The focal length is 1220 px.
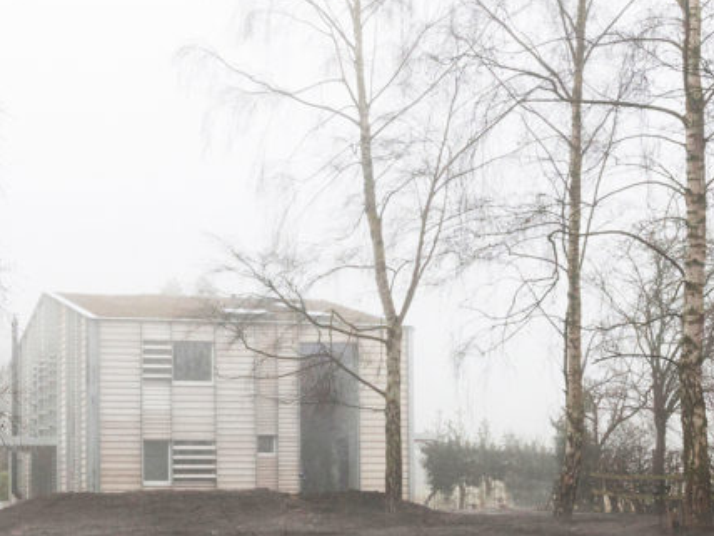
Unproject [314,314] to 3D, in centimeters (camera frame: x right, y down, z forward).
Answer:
(-83, 91, 2364)

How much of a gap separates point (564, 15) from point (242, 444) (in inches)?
438

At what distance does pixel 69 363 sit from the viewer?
25761 millimetres

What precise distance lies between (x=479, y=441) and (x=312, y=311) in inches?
218

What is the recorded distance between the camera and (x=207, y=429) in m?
24.4

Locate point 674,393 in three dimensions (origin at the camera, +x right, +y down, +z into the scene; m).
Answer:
(5.09, 2.02, 19.75)

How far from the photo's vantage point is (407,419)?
24591mm

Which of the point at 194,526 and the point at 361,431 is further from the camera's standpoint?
the point at 361,431

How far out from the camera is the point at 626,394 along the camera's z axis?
839 inches

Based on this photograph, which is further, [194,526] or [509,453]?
[509,453]

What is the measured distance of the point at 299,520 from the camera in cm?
1884

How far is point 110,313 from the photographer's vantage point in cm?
2490

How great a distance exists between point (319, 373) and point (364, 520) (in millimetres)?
4432

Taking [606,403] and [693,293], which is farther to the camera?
[606,403]

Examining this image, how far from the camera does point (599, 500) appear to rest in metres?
21.9

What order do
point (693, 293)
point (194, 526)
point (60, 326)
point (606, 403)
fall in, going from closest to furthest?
point (693, 293) < point (194, 526) < point (606, 403) < point (60, 326)

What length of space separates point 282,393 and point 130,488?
3547 millimetres

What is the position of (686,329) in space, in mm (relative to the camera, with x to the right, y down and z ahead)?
(3865, 739, 14539)

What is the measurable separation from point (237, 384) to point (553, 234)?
9.71 metres

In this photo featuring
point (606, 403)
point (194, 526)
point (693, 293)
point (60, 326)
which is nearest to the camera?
point (693, 293)

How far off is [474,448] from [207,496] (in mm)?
7945

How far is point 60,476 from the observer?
25830 mm

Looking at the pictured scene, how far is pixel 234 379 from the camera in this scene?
24550 millimetres
